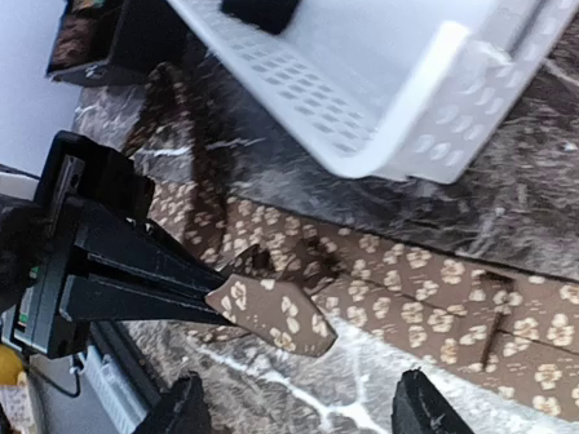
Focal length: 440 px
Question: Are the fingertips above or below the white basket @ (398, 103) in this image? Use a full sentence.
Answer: In the image, the fingertips are below the white basket @ (398, 103).

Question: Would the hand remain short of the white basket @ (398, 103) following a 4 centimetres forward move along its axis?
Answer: Yep.

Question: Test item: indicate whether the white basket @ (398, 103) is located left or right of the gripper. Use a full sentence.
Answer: For alignment with the white basket @ (398, 103), the direction of travel is right.

